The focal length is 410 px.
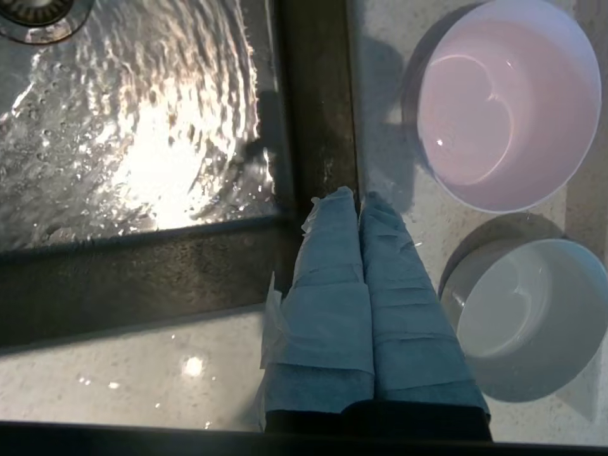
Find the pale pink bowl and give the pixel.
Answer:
[506,104]

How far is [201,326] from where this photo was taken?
0.946ft

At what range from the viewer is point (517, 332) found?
32.1 cm

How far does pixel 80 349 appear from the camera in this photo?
0.272 metres

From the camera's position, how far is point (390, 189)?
0.288 metres

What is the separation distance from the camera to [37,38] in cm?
41.7

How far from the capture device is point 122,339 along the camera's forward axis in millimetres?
277

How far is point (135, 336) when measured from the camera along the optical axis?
0.915ft

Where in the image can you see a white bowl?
[532,313]
